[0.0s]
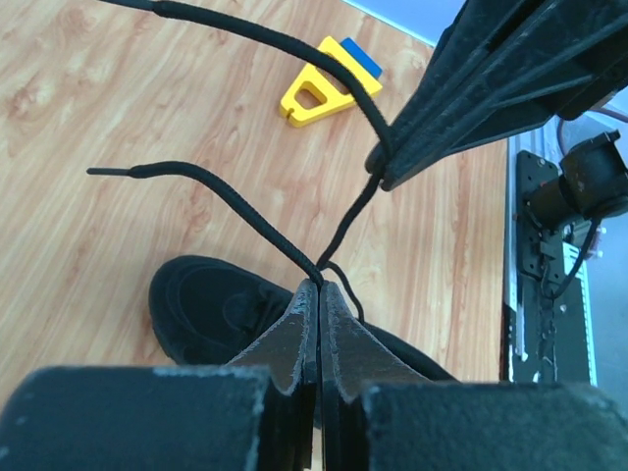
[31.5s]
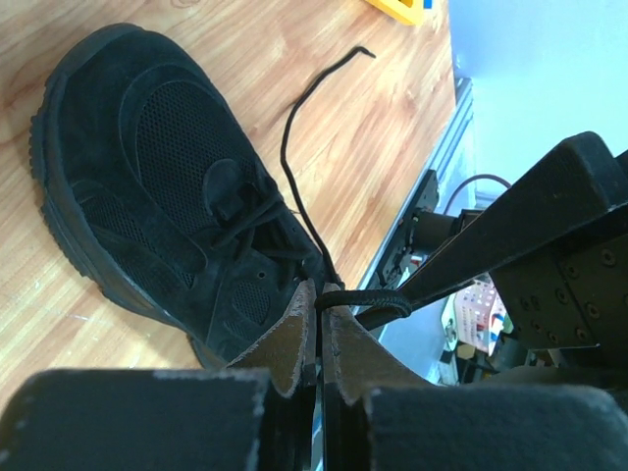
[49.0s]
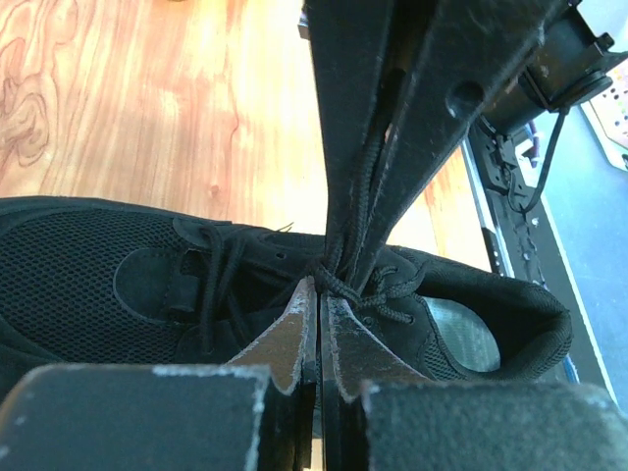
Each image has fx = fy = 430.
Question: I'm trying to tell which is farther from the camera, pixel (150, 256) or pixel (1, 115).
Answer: Pixel (1, 115).

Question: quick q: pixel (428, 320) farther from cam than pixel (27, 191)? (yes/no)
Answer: No.

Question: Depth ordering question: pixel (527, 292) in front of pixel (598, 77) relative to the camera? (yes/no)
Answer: Yes.

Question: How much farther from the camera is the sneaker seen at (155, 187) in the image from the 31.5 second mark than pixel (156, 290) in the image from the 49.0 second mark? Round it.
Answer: 4 centimetres.

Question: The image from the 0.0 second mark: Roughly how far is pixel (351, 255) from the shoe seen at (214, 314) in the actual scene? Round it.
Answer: 19 centimetres.

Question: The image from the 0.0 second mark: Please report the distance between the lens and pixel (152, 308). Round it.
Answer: 33 centimetres.

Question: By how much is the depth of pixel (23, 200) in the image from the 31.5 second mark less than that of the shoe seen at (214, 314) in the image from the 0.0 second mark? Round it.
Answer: 12 centimetres.

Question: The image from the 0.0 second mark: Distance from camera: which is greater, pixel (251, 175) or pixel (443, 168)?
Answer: Pixel (443, 168).

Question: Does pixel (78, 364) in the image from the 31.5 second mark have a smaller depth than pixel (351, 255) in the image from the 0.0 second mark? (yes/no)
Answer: Yes.

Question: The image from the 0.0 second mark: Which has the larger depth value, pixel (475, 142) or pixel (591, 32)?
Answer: Pixel (475, 142).

